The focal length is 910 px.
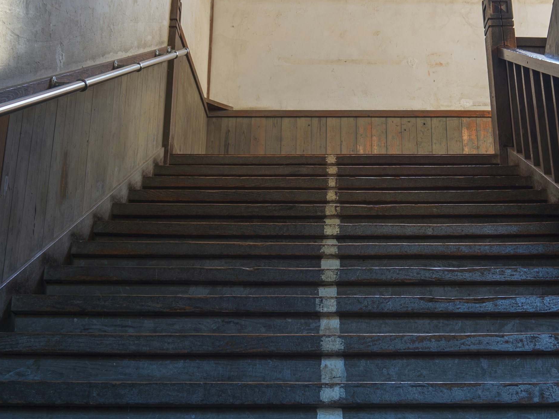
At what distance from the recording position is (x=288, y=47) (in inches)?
302

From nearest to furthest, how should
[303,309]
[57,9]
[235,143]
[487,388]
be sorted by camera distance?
[487,388], [303,309], [57,9], [235,143]

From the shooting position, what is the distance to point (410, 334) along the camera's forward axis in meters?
2.60

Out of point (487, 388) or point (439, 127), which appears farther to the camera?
point (439, 127)

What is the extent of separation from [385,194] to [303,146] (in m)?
3.10

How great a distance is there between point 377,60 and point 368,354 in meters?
5.36

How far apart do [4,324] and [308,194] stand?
1.74 m

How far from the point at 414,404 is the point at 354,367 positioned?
11.6 inches

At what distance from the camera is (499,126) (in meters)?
5.00

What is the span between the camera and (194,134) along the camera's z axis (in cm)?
656

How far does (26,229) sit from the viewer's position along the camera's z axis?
124 inches

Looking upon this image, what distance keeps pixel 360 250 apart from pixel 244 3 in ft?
15.6

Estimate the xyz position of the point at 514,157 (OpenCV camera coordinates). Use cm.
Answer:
(126, -28, 479)

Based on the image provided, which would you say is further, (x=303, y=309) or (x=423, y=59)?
(x=423, y=59)

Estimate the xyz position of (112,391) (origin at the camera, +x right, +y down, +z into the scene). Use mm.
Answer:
(-410, 445, 2305)

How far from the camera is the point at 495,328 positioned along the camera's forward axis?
2808 millimetres

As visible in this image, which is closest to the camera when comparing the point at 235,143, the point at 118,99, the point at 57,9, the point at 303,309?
the point at 303,309

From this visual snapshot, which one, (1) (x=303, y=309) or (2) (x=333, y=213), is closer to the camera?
(1) (x=303, y=309)

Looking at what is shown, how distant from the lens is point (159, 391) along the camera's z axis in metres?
2.30

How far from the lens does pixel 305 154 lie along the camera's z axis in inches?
220

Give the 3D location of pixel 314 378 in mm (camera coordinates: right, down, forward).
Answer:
(95, 450, 2470)

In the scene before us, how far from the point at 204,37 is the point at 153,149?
246 cm

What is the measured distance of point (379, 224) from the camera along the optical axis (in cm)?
370
